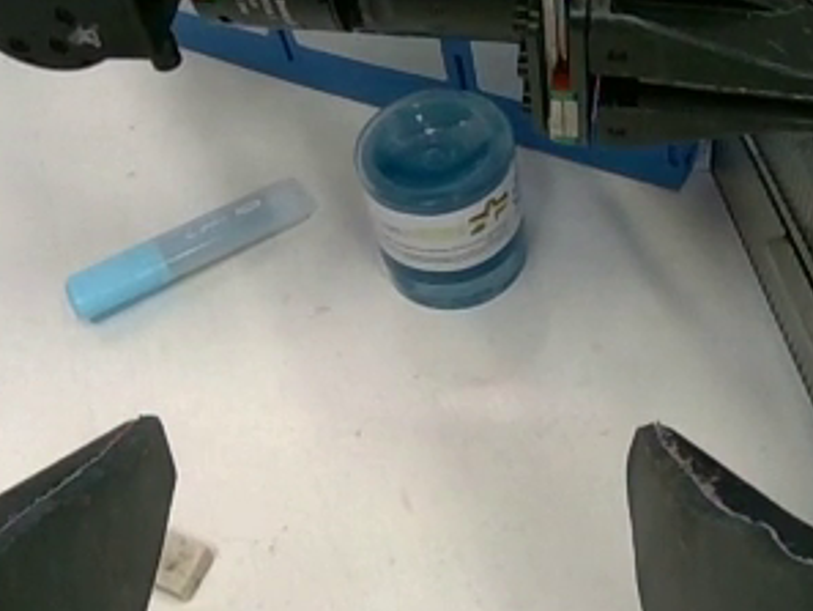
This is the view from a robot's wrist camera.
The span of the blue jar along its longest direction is 9.2 cm.
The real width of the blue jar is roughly 5.9 cm.
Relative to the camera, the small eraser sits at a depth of 40.6 cm.
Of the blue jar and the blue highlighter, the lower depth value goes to the blue jar.
